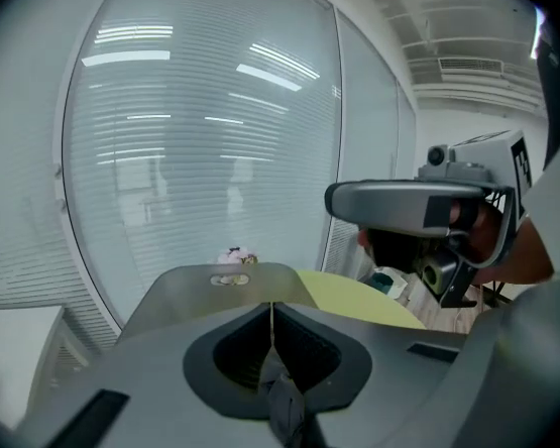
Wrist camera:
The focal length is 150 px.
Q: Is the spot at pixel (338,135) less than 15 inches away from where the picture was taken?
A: no
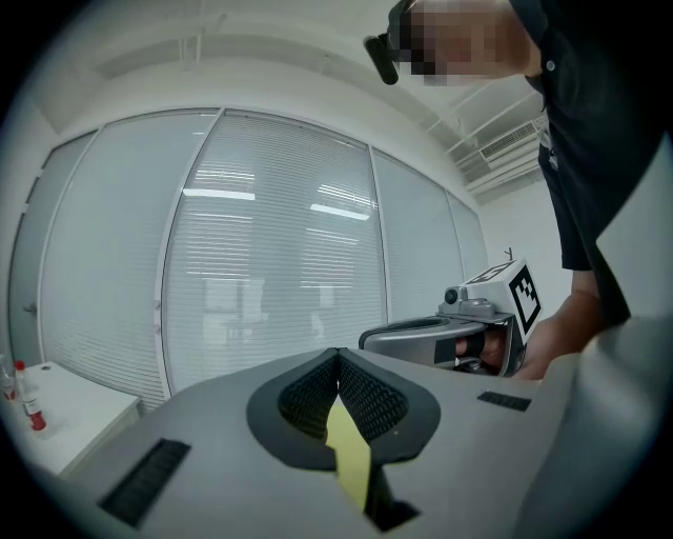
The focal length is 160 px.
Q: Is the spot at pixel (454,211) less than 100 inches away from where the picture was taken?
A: yes
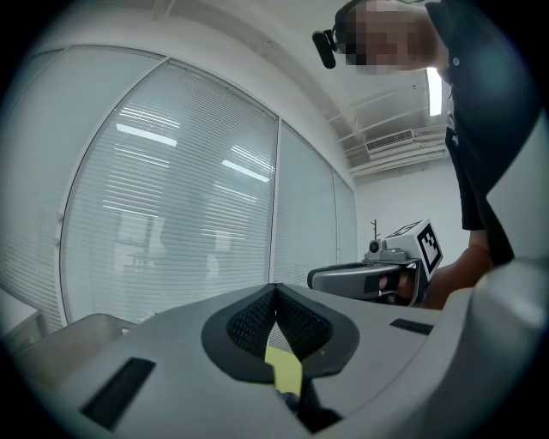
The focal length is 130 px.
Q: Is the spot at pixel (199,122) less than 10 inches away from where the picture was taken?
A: no
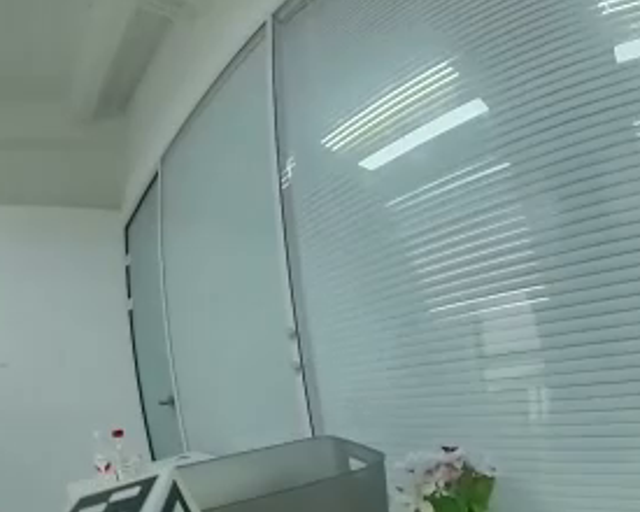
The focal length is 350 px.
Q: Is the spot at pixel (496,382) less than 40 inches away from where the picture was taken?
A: yes
